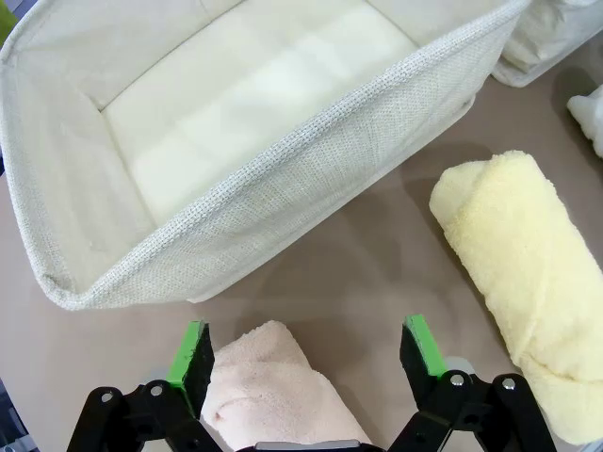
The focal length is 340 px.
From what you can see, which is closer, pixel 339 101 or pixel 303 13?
pixel 339 101

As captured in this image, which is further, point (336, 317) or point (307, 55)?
point (307, 55)

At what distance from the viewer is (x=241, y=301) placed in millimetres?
244

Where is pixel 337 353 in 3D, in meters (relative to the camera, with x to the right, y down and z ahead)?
(0.027, 0.087, 0.231)

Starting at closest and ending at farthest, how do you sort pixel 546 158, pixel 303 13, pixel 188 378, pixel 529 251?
pixel 188 378
pixel 529 251
pixel 546 158
pixel 303 13

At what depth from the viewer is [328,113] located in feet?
0.36

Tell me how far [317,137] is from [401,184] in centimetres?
14.2

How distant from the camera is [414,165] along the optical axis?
23.8cm

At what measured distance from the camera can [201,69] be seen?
266mm

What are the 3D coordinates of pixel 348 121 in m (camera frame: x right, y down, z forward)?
(0.017, -0.039, 0.115)

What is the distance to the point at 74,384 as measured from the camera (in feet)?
0.84

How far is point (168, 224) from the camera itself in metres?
0.11

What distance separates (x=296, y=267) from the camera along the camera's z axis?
242 mm

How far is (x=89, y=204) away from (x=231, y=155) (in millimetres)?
111

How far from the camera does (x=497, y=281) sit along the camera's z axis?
6.96 inches

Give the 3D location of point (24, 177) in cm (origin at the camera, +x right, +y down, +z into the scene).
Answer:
(-14.7, -2.9, 13.9)

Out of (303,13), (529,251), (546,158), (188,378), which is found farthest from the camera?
(303,13)

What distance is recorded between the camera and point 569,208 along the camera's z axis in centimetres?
21.7

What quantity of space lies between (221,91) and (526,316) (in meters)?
0.27

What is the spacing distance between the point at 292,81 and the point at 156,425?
0.810ft

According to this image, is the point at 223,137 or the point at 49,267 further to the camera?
the point at 223,137

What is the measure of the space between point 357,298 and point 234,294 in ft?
0.29

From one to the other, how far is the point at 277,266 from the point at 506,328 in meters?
0.16
